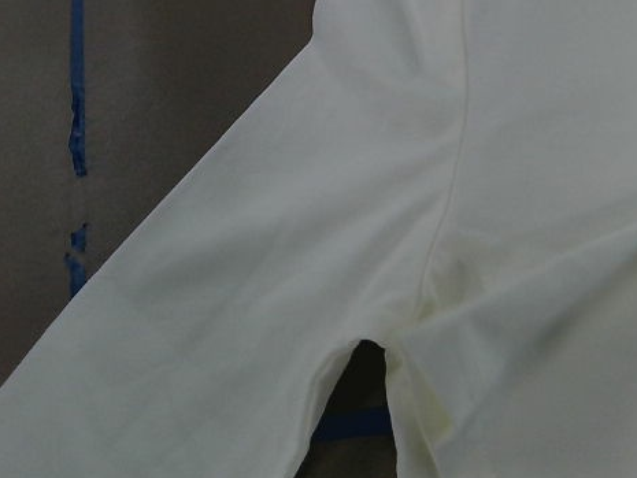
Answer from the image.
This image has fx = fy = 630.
**How far away does pixel (158, 456) sit from the point where this was shot? Tell me briefly.**
It's about 28.9 centimeters away.

**How far does the camera sit from pixel (180, 321)? Tell me briefly.**
30.0 centimeters from the camera.

**pixel (614, 122) further than 56 centimeters from cam**
no

